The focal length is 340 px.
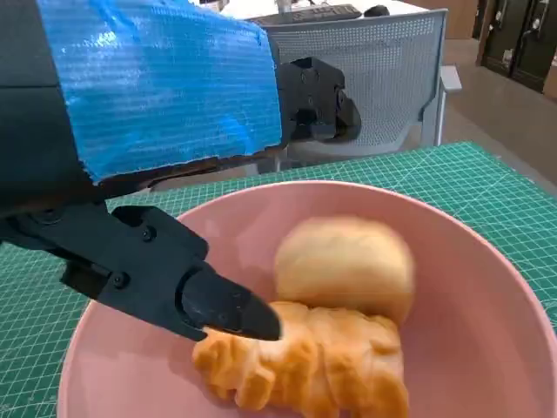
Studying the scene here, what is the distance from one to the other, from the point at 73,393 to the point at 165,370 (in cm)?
6.7

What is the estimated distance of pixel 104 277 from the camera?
7.7 centimetres

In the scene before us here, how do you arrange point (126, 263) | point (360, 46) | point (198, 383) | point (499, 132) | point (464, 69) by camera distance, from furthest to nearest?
point (464, 69) → point (499, 132) → point (360, 46) → point (198, 383) → point (126, 263)

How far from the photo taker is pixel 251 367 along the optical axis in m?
0.173

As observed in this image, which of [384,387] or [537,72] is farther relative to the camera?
[537,72]

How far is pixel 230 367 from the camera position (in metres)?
0.174

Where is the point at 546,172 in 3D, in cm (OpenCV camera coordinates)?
(122.2, -17.4, 153.5)

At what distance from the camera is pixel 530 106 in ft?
7.078

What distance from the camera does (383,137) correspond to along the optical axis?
37.26 inches

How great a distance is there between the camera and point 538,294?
25.3 centimetres

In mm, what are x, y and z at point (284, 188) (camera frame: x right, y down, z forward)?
(4, -14, 213)

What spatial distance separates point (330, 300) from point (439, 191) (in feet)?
0.800

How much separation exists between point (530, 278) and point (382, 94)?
703 millimetres

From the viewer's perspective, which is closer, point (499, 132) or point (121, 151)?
point (121, 151)

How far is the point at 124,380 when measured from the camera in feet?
0.546

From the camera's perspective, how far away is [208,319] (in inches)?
4.16

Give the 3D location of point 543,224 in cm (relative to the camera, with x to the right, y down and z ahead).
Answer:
(24.8, 1.2, 31.4)

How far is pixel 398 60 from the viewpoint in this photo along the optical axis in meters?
0.813

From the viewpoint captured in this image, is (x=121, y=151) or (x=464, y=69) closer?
(x=121, y=151)

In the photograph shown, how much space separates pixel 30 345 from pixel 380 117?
0.874m

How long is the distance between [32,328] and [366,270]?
0.279 metres

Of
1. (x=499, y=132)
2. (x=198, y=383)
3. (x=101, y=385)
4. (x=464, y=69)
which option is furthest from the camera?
(x=464, y=69)

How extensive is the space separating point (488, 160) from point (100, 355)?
451mm
